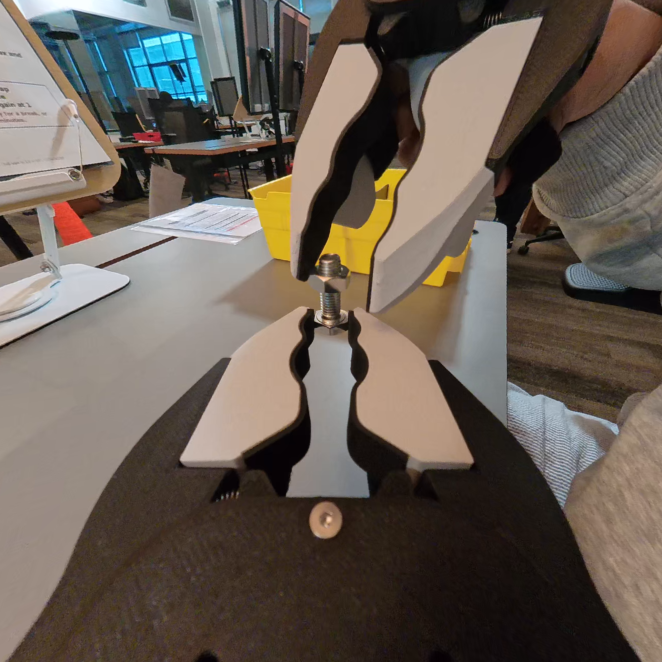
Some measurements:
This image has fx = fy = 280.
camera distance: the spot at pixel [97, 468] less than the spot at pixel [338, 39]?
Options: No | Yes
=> No
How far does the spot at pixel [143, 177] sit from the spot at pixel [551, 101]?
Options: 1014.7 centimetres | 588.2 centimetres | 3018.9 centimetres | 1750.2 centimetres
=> 588.2 centimetres
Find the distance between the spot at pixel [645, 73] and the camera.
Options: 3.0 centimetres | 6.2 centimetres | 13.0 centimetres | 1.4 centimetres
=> 13.0 centimetres
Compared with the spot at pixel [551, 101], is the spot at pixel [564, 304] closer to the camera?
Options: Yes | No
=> No
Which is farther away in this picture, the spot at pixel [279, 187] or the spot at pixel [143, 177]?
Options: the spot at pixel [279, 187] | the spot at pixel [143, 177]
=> the spot at pixel [143, 177]
